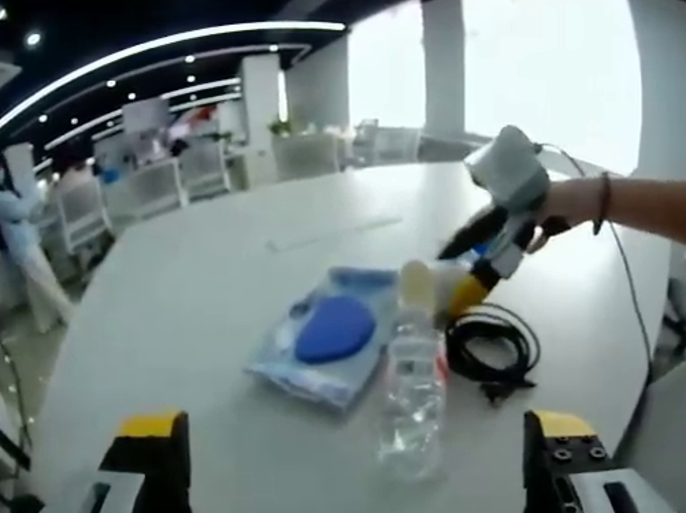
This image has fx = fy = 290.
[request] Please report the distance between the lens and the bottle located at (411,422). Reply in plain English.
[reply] Estimated at 0.189 m.
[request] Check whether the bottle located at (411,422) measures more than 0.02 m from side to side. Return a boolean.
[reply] True
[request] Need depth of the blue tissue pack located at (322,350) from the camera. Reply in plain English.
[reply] Its depth is about 0.292 m.
